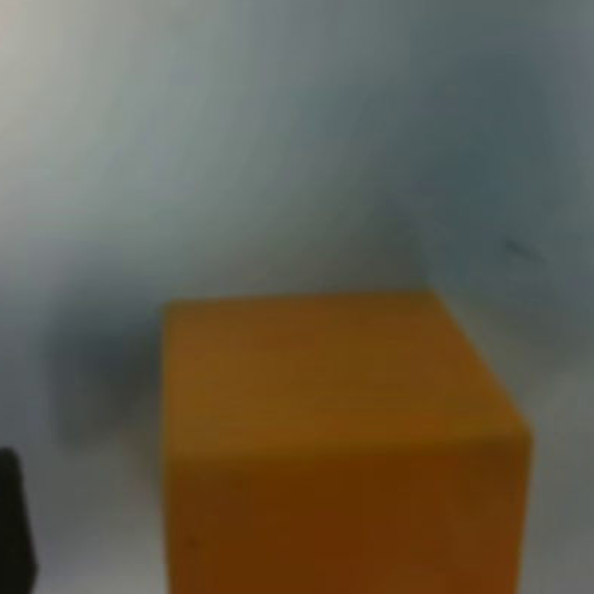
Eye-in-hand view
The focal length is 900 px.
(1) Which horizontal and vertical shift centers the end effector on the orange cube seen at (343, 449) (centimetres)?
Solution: 0.1 to the left and 2.0 up
